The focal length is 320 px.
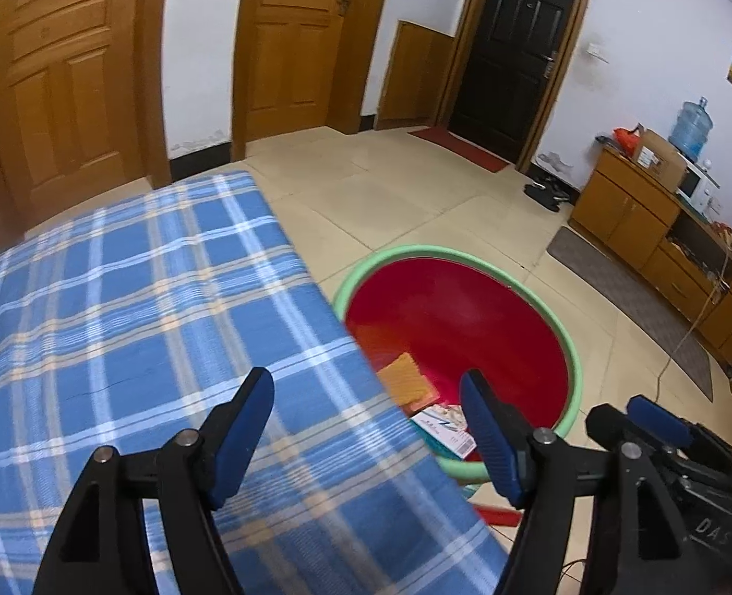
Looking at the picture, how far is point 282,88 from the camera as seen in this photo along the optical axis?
1.64m

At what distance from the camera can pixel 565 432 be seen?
0.21 meters

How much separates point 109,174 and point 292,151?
1062mm

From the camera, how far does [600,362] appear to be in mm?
994

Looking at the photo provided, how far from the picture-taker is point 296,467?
157 millimetres

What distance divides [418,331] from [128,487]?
0.40 m

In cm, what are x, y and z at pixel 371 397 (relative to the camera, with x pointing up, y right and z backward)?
(-6.3, 0.3, -19.5)

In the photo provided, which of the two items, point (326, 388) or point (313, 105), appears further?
point (313, 105)

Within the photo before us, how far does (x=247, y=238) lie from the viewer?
272 mm

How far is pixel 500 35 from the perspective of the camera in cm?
182.2

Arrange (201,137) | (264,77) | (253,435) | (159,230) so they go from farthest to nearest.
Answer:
1. (264,77)
2. (201,137)
3. (159,230)
4. (253,435)

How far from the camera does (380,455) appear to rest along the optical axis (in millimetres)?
170

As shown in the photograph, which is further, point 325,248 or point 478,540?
point 325,248

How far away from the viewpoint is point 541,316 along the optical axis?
1.045 ft

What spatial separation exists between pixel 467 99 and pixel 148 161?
99.27 inches

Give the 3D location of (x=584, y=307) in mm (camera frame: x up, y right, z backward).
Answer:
(-50, 982, -1206)

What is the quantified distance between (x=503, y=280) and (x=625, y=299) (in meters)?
1.56

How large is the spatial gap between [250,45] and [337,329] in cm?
160.9

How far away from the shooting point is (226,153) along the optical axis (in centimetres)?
145.9

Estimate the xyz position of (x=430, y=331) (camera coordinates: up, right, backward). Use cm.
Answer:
(-4.6, 8.7, -43.1)

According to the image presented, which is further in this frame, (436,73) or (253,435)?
(436,73)

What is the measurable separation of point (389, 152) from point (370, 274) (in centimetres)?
186.5

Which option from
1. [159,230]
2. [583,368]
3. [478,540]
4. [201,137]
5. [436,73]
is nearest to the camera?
[478,540]
